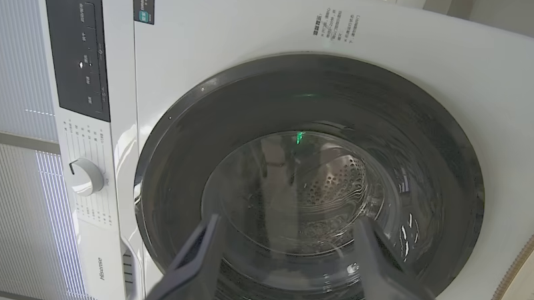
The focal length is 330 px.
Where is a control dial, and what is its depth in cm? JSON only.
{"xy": [83, 177], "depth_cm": 43.8}
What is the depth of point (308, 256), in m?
0.53
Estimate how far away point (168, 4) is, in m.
0.33
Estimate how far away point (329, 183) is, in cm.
46.2
